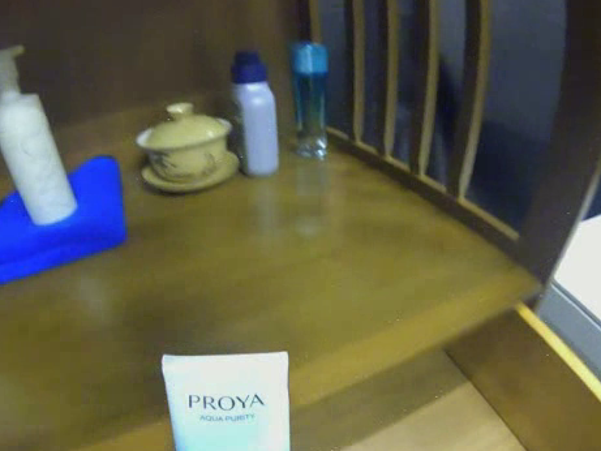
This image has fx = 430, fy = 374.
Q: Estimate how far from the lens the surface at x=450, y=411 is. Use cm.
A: 30
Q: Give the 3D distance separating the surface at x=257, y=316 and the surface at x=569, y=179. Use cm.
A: 23
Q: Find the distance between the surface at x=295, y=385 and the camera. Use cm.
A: 20
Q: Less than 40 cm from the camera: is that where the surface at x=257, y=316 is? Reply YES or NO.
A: YES
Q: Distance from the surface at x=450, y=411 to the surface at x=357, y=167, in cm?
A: 27
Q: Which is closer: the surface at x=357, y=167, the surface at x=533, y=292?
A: surface at x=533, y=292
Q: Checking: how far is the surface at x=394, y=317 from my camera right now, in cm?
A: 24
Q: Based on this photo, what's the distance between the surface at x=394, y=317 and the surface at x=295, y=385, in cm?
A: 8
